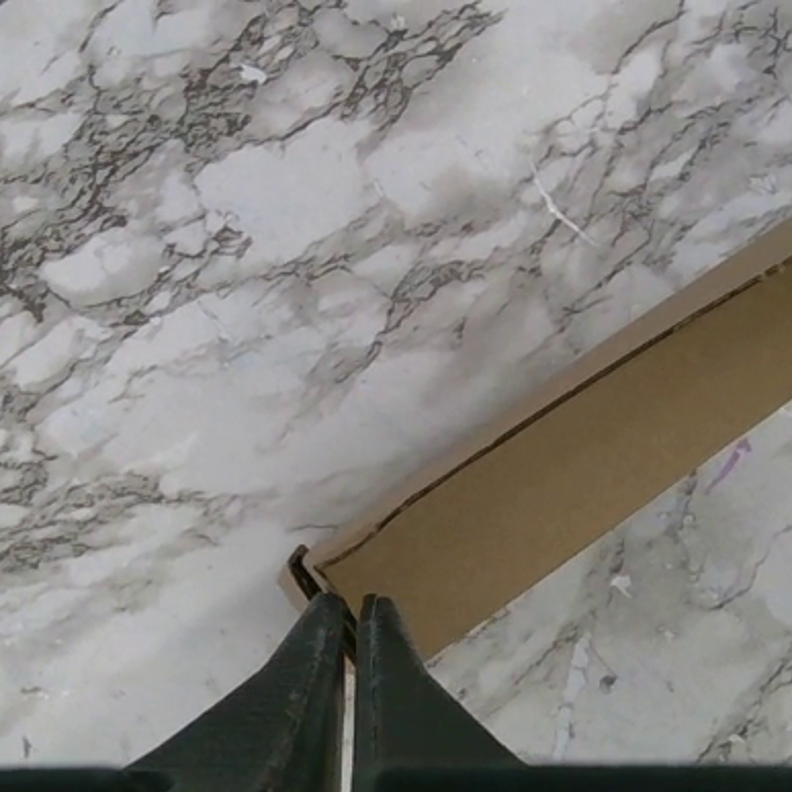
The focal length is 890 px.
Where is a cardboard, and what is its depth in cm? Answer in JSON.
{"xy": [463, 537], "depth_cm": 17.9}
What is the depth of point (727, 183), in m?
0.331
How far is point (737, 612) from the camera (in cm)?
33.6
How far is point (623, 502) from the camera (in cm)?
19.2
